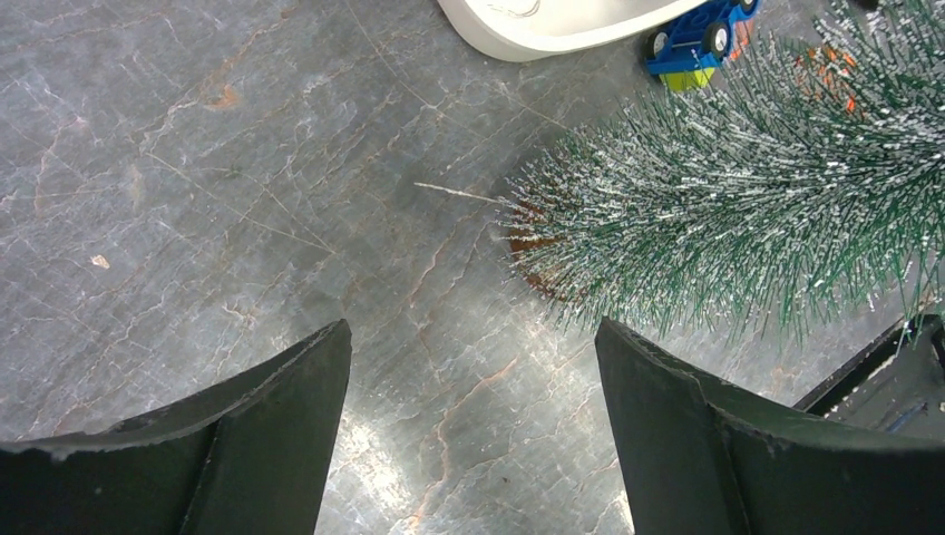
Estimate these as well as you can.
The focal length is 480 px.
whats the distance to the tree from the gripper fingers
Use cm.
The gap is 11.0 cm.
